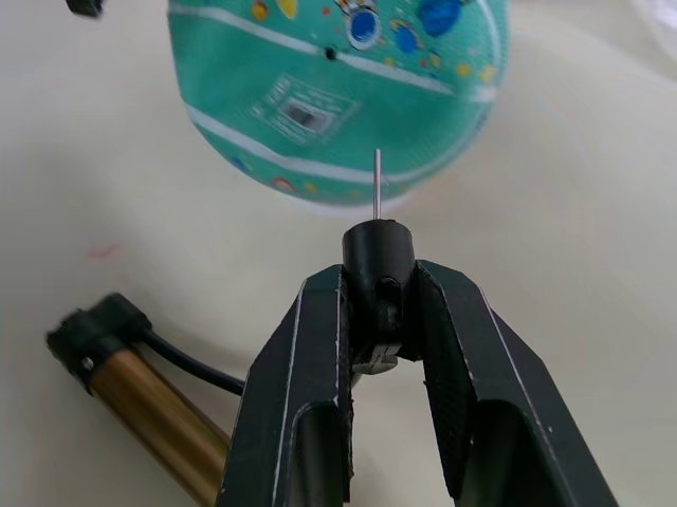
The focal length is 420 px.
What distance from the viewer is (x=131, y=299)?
247 mm

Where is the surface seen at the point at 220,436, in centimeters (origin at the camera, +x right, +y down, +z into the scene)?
(-5.6, 8.8, 19.7)

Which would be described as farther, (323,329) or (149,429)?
(149,429)

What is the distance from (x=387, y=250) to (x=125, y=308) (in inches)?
7.27

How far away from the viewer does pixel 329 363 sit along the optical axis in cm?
6.4

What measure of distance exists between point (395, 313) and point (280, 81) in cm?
15.3

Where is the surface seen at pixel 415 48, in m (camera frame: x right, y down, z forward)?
(0.033, -0.086, 0.176)

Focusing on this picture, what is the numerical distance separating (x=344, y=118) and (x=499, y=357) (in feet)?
0.503

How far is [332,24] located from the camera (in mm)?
185

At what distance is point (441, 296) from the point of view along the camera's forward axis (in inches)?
3.11

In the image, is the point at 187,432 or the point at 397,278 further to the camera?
the point at 187,432

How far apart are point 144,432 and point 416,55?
21.1 centimetres

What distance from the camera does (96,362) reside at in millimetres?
209

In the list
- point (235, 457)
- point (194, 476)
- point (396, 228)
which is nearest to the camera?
point (235, 457)

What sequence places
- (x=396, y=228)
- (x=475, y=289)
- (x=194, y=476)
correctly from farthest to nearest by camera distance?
(x=194, y=476), (x=396, y=228), (x=475, y=289)

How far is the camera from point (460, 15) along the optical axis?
16.8 centimetres

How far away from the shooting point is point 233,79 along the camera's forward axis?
0.205 meters

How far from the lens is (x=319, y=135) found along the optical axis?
7.85 inches

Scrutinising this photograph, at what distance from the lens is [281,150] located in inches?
8.08

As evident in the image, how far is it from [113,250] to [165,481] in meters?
0.142

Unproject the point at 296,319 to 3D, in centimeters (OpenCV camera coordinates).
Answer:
(-0.7, 1.2, 7.4)

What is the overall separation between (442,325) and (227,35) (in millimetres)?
188

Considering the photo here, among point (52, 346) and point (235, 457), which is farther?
point (52, 346)
